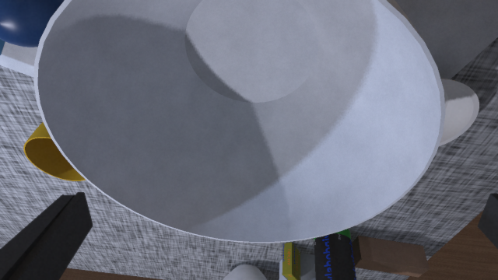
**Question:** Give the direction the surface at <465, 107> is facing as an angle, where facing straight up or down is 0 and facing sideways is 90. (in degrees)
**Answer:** 53 degrees

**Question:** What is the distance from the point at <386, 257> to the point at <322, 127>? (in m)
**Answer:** 0.31 m

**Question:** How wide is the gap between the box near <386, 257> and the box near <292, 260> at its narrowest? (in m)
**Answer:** 0.09 m

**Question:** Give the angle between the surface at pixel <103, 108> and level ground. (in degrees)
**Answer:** 73 degrees

